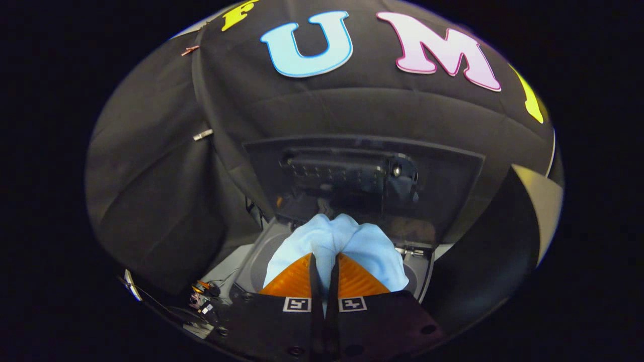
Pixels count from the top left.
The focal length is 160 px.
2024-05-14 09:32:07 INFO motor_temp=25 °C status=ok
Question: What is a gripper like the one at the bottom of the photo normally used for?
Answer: It is used for grasping and holding objects.

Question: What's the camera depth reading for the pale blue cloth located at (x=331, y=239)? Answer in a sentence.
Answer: The camera sees the pale blue cloth located at (x=331, y=239) at a depth of 14.4 cm.

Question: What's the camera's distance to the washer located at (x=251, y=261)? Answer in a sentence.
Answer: The washer located at (x=251, y=261) sits 28.1 cm from the camera.

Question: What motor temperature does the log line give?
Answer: 25 °C

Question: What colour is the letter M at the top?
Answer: The letter M is pale pink.

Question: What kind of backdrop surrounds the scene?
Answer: The scene is set against dark fabric hung up like a curtain, with cut-out letters on it.

